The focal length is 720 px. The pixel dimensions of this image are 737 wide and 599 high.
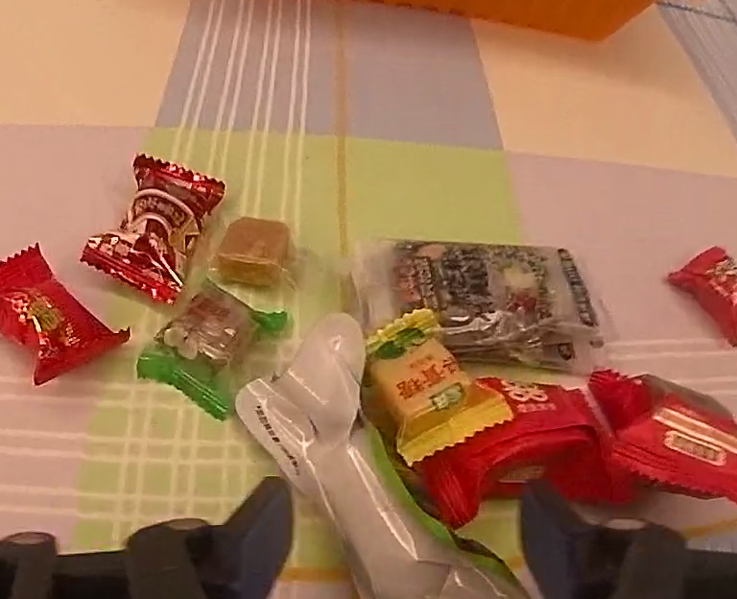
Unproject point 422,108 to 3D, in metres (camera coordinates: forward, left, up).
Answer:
(0.311, -0.023, 0.085)

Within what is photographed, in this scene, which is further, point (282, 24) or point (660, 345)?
point (282, 24)

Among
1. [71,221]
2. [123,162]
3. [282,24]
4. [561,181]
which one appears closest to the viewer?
[71,221]

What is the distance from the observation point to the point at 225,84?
299 millimetres

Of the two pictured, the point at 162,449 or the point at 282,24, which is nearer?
the point at 162,449

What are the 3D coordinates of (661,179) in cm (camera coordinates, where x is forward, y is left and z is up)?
(31.6, -13.8, 5.7)

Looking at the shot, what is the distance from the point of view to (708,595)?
0.084 m

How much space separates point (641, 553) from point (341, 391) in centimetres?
11.1

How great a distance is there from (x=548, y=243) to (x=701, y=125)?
15.4 centimetres

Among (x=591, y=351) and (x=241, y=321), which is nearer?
(x=241, y=321)

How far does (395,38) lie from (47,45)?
170 millimetres

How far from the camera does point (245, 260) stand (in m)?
0.229

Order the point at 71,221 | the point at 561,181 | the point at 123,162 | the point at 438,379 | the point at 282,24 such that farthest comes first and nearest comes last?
the point at 282,24 → the point at 561,181 → the point at 123,162 → the point at 71,221 → the point at 438,379

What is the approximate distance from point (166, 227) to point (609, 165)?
0.200m

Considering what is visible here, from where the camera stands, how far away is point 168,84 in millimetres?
292

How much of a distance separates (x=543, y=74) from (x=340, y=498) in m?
0.256

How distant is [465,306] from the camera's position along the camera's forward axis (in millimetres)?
221

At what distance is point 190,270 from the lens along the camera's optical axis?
9.26 inches

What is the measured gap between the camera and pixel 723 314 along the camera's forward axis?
259 mm

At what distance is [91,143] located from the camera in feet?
0.872

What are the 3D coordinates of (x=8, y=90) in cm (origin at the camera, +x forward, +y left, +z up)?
(27.5, 15.8, 9.1)

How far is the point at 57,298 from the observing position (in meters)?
0.202

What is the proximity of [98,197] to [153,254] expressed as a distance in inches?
1.86
